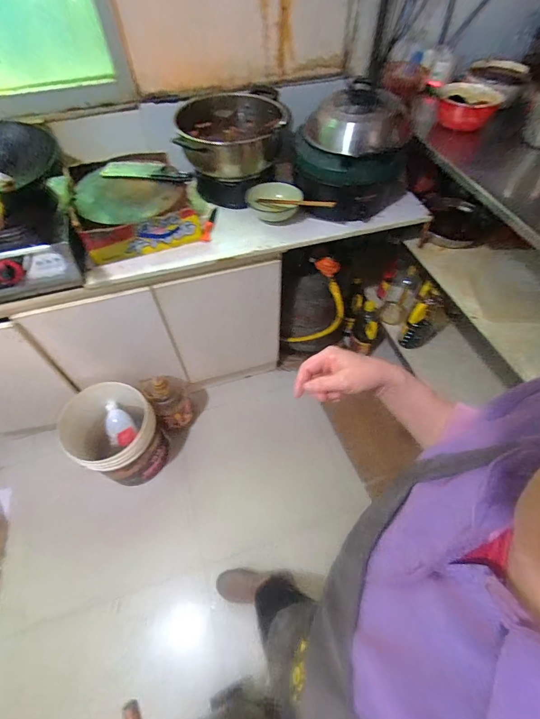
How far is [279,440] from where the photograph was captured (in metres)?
1.509

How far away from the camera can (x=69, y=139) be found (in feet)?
3.683

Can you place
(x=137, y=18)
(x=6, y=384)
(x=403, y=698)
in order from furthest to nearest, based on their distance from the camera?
(x=6, y=384) > (x=137, y=18) > (x=403, y=698)

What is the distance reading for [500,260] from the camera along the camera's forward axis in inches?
39.30

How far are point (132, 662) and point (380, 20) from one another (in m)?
2.094

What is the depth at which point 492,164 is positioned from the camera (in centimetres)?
105.3

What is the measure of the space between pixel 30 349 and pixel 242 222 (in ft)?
2.487

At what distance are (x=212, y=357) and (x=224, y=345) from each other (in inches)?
3.05

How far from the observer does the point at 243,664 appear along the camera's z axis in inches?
42.54

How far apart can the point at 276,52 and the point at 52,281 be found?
37.99 inches

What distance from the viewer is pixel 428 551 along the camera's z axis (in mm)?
230

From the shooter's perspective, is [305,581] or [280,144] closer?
[280,144]

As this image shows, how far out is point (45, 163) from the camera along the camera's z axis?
1012 mm

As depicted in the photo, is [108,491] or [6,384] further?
[108,491]

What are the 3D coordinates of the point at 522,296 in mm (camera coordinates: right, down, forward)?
(704, -175, 958)

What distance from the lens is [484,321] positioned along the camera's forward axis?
993mm

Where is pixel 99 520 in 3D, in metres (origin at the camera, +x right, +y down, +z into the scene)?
(-0.623, 0.587, 1.252)

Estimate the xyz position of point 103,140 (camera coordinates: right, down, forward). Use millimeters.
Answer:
(-551, -724, 1135)

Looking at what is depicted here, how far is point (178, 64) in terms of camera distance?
112.5 cm

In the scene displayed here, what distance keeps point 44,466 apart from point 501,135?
6.360 feet

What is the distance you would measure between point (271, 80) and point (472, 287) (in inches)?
36.76

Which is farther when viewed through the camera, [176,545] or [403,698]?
[176,545]

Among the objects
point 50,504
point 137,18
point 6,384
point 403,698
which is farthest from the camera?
point 50,504
